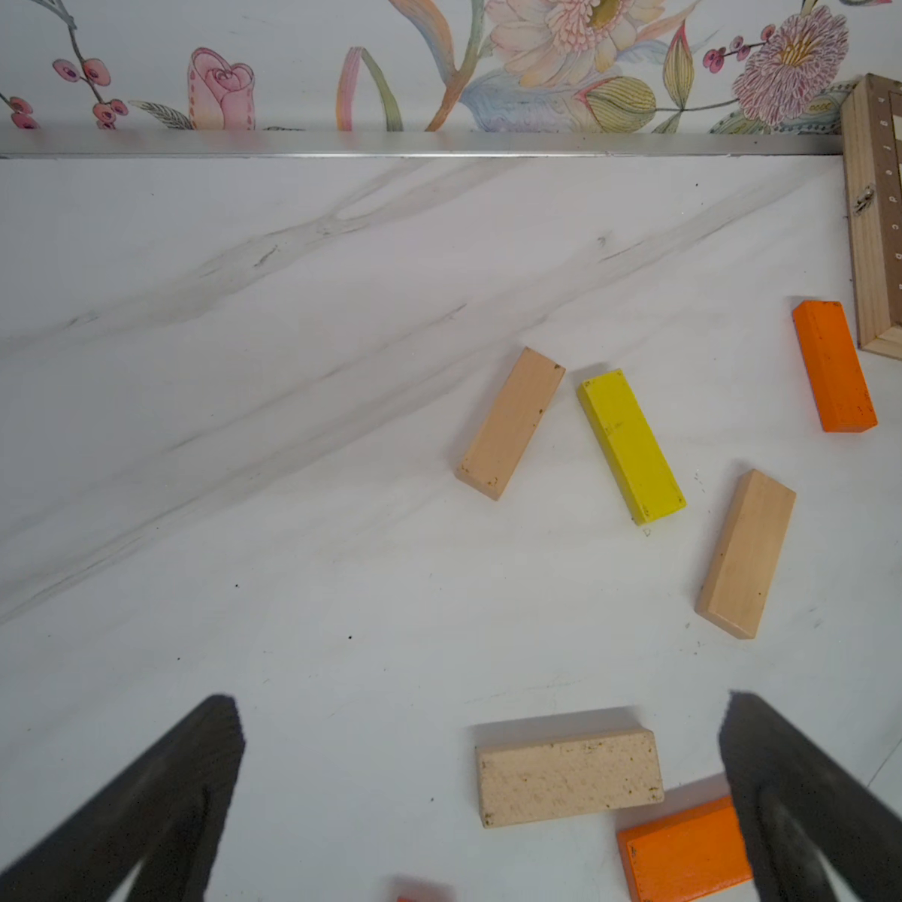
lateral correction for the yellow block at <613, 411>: right
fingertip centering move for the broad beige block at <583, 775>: right: 48 millimetres, down: 156 millimetres
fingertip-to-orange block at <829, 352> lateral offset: right: 233 millimetres
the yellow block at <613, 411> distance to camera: 309 millimetres
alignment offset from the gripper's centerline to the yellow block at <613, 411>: right: 79 millimetres, down: 37 millimetres
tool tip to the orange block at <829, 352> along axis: 268 millimetres
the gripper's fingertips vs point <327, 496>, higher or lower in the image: lower
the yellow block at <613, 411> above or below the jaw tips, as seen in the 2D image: above
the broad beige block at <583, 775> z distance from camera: 242 millimetres
